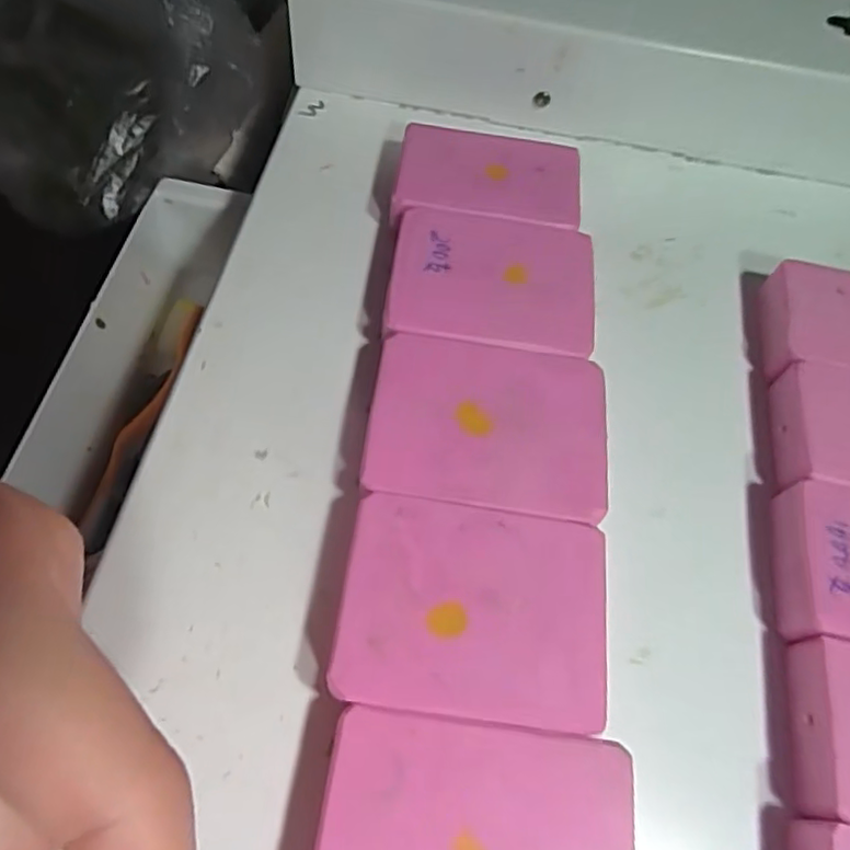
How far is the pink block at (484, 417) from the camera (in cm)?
20.1
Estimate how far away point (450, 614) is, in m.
0.17
